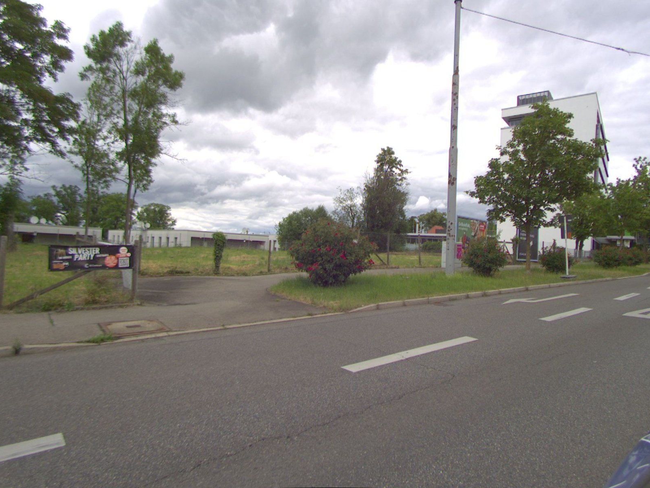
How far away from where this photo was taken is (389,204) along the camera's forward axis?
175ft

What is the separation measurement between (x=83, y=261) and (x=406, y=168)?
5649cm

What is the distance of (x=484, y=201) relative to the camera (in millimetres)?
21666

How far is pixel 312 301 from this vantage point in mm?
9927

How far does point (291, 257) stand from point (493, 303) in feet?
19.0

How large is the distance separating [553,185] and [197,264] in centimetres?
1690

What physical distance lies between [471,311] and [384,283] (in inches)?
118

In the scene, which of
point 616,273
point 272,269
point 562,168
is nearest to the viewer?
point 272,269

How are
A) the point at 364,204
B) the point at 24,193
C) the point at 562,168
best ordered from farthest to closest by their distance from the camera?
the point at 364,204, the point at 24,193, the point at 562,168

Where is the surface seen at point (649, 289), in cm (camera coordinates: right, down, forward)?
(1263, 171, 1554)

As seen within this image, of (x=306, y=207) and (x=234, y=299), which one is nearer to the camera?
(x=234, y=299)

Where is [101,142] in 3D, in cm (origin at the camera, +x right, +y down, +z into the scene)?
(-1813, -787, 3290)

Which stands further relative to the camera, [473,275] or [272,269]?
[272,269]

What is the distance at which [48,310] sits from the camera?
7.63 metres

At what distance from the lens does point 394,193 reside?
5867 centimetres

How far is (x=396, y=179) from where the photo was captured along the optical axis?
59.4 meters

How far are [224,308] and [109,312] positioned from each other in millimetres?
2235

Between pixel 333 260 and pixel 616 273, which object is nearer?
pixel 333 260

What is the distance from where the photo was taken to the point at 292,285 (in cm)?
1174

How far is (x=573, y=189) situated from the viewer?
20.9 meters

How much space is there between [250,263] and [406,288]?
8955 millimetres

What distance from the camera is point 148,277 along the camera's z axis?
13.5m

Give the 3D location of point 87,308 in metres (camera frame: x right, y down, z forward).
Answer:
(-4.68, 1.22, 8.04)
